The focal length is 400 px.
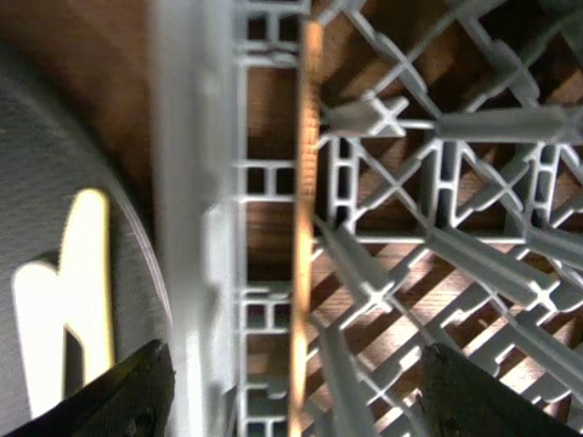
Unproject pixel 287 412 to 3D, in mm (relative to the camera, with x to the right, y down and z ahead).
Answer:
(-2, 103, 210)

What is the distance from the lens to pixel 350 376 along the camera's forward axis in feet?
0.536

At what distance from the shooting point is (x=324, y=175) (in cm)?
18.8

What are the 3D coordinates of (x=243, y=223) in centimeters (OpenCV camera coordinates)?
(-2.3, 0.3, 19.4)

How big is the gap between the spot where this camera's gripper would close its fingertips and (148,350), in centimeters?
3.4

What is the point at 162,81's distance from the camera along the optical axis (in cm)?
9.4

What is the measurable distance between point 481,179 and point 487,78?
4.8cm

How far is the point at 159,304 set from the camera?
0.677 ft

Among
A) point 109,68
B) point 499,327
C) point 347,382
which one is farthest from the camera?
point 499,327

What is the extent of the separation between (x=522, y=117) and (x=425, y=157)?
62 millimetres

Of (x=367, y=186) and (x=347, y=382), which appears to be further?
(x=367, y=186)

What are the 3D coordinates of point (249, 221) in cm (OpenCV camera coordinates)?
(-2.1, 0.2, 20.2)

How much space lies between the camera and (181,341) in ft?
0.351

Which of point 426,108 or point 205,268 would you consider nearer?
point 205,268

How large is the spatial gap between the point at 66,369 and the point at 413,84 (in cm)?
22.8

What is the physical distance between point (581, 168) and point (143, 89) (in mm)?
218

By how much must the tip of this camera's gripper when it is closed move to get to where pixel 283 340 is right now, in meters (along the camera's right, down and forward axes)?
(-0.005, 0.030, 0.115)

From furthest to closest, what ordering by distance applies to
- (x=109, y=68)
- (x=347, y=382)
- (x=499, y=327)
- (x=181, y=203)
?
(x=499, y=327), (x=109, y=68), (x=347, y=382), (x=181, y=203)

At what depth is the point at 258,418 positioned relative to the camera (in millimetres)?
206

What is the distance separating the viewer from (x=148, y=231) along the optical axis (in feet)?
0.648

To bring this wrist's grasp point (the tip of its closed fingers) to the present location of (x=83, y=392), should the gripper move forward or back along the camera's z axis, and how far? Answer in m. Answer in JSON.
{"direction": "back", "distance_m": 0.028}

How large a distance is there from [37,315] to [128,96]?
0.120m

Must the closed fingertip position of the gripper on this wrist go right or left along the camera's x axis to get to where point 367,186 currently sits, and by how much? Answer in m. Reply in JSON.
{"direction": "right", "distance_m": 0.036}

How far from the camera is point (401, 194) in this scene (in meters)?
0.187

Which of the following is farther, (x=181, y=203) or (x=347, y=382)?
(x=347, y=382)

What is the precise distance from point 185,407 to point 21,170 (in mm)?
152

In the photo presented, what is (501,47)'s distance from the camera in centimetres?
17.3
